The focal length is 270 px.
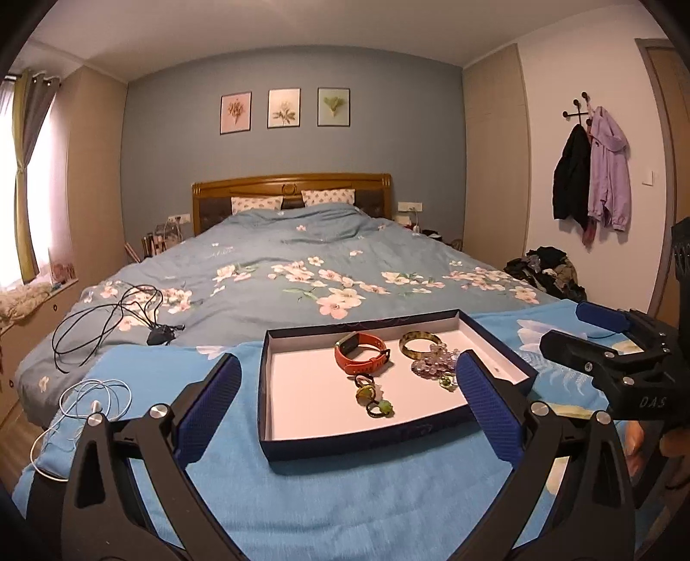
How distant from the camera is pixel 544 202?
150.1 cm

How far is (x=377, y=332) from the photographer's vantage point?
375 millimetres

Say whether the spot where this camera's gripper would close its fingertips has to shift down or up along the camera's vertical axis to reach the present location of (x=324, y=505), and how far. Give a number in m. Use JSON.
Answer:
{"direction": "down", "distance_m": 0.136}

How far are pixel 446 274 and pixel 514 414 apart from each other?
970mm

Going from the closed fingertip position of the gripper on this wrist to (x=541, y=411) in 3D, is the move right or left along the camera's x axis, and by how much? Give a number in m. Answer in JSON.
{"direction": "right", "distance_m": 0.060}

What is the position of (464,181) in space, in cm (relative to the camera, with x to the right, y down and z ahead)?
(121.4, -101.4, 246.2)

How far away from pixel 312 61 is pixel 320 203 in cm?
146.0

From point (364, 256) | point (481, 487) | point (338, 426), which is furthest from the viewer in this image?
point (364, 256)

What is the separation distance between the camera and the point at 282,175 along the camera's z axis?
7.078ft

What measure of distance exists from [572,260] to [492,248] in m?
0.901

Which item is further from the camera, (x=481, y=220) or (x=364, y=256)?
(x=481, y=220)

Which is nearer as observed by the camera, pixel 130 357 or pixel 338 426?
pixel 338 426

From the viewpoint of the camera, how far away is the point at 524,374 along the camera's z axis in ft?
0.837

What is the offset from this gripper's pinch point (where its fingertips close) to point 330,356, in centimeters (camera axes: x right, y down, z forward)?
(-2.3, 6.8, 20.8)

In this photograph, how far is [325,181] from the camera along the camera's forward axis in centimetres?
218.6

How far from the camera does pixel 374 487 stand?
0.162 meters

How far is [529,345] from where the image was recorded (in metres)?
0.338

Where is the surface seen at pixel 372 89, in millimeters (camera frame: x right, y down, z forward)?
(229, -1771, 2037)

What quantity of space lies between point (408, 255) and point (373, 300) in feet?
1.960

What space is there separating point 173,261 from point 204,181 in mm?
1387

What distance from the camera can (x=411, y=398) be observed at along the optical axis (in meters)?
0.263

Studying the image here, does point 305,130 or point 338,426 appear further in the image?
point 305,130

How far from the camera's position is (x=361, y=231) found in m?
1.823

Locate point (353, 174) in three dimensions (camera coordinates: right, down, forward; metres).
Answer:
(0.051, -0.915, 2.231)

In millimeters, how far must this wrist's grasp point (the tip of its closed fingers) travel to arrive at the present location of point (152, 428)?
97

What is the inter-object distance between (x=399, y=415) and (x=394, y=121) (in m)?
2.550

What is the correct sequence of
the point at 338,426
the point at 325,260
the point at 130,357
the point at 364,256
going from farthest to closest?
the point at 364,256
the point at 325,260
the point at 130,357
the point at 338,426
